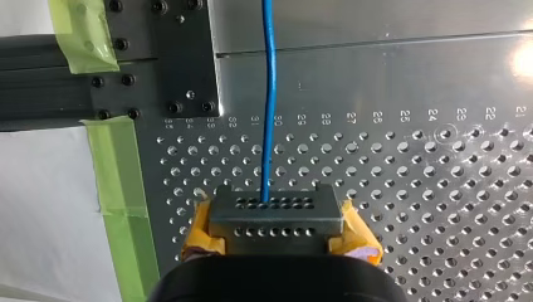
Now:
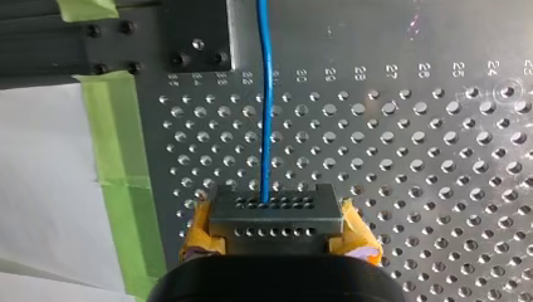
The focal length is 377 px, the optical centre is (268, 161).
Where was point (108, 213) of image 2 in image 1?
[109, 240]
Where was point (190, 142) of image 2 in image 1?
[184, 176]
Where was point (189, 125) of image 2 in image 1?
[182, 161]
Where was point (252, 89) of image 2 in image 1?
[237, 132]
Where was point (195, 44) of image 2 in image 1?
[188, 95]
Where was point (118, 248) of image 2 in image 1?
[118, 272]
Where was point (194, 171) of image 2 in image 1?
[187, 201]
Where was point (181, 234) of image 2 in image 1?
[176, 258]
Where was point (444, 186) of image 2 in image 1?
[400, 211]
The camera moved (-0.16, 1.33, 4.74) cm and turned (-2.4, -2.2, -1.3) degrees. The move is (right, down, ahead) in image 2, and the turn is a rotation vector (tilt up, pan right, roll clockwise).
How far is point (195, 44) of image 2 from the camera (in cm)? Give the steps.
Match in image 1: (188, 95)
Lens distortion: small
Corrected for the turn = (188, 95) rotated by (2.4, 2.2, 1.3) degrees = (204, 77)
Parallax in y = 77 - 44 = 33 px
Pixels from centre = 77 - 161 = -84 px
Depth = (focal length * move down - pixels from centre * move ahead) / parallax = (377 * 1.33 - (-84) * 4.74) / 33 = (501.41 - (-398.16)) / 33 = 899.57 / 33 = 27.3 cm
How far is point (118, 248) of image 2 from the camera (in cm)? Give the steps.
Match in image 1: (118, 272)
Lens distortion: small
Corrected for the turn = (118, 272) rotated by (2.4, 2.2, 1.3) degrees = (134, 250)
Parallax in x = 134 - 118 = 16 px
Pixels from centre = 134 - 268 = -134 px
Depth = (focal length * move right - pixels from centre * move ahead) / parallax = (377 * (-0.16) - (-134) * 4.74) / 16 = (-60.32 - (-635.16)) / 16 = 574.84 / 16 = 35.9 cm
